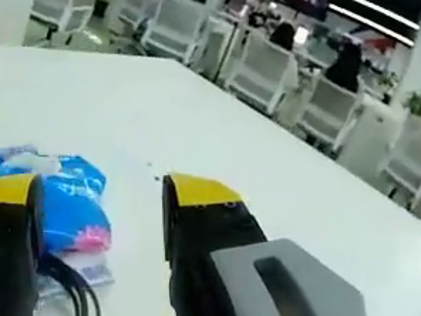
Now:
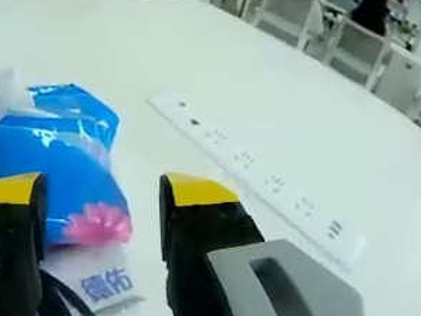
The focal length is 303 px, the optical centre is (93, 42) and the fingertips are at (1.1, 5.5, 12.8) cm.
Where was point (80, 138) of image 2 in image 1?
[85, 190]
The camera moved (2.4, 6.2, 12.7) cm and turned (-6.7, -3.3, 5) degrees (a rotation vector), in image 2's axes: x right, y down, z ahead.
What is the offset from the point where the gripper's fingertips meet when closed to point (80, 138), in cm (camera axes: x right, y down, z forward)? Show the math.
Match in image 1: (85, 190)
Lens distortion: significant, but it mostly cancels in the depth
Corrected for the turn = (85, 190) rotated by (6.7, 3.3, -5) degrees = (113, 148)
Parallax in x = 113 - 80 = 33 px
Pixels from centre = 113 - 93 = 20 px
Depth = (focal length × move right - pixels from centre × move ahead) / parallax = (303 × 2.4 - 20 × 12.7) / 33 = (727.2 - 254) / 33 = 473.2 / 33 = 14.3 cm
Right of the camera ≈ -0.6 cm
Down from the camera ≈ 4.7 cm
Offset = (right, down, depth) - fingertips = (-0.6, 4.7, 14.3) - (1.1, 5.5, 12.8) = (-1.7, -0.8, 1.5) cm
Is that point where the fingertips would close? no
